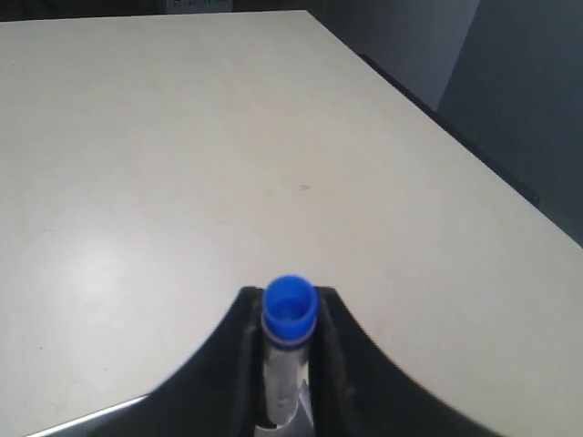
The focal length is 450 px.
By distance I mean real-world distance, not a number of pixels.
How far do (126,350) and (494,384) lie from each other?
0.23m

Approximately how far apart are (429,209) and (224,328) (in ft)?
1.10

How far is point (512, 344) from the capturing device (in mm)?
305

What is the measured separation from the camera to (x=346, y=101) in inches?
20.86

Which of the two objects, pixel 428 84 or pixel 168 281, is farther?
pixel 428 84

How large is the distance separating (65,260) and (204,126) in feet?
0.65

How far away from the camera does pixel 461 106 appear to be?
2.954ft

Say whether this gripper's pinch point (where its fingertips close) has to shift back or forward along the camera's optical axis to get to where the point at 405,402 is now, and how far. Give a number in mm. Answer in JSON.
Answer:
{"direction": "back", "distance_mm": 52}

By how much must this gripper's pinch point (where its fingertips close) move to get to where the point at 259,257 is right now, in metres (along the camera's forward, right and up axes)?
(0.214, -0.023, -0.011)

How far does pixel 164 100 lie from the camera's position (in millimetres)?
481

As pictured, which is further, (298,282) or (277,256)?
(277,256)

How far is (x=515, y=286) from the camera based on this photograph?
344mm

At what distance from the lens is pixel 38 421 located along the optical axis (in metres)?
0.23

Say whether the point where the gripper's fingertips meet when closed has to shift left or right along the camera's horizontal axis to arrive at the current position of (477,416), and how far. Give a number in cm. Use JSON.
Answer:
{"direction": "right", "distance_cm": 11.0}

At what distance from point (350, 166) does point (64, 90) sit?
0.31m

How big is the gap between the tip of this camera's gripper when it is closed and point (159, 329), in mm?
187

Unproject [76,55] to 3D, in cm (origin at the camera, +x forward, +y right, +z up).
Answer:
(53.5, -25.2, 17.1)

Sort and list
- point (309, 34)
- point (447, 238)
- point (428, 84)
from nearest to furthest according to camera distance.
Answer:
point (447, 238) < point (309, 34) < point (428, 84)

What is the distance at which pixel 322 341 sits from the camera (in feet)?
0.30

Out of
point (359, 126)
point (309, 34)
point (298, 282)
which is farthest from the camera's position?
point (309, 34)

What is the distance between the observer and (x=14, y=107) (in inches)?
17.29

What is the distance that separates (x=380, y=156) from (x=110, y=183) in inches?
10.00

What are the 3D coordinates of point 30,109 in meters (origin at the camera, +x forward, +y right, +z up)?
(0.440, -0.252, 0.088)

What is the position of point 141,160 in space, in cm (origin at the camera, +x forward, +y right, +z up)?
(40.2, -13.3, 3.5)

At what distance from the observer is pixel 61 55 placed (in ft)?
1.74

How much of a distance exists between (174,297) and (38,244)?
0.11m

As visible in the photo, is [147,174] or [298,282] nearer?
[298,282]
